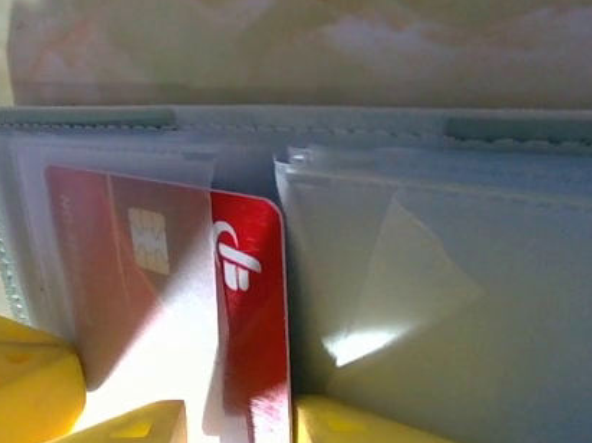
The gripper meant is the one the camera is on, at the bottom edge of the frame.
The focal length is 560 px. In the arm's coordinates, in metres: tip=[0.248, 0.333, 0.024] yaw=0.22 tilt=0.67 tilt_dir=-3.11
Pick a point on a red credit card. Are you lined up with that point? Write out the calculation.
Red credit card: at (249, 291)
Where the gripper would land if it went straight down: (244, 420)
Gap right in the picture ~ 0.002 m
Gap up in the picture ~ 0.024 m
Picture right, in the arm's axes = (cos(yaw), sin(yaw)) = (cos(0.22), sin(0.22)) = (0.976, 0.218)
Picture up, in the arm's axes = (-sin(yaw), cos(yaw)) = (-0.218, 0.976)
Move = gap right * picture right + gap up * picture up = 0.002 * (0.976, 0.218) + 0.024 * (-0.218, 0.976) = (-0.003, 0.024) m
Goal = tip + move = (0.248, 0.333) + (-0.003, 0.024) = (0.245, 0.357) m
Length of the move = sqrt((-0.003)**2 + 0.024**2) = 0.024 m
Lined up (within 0.02 m)? 0.024 >= 0.02, so no
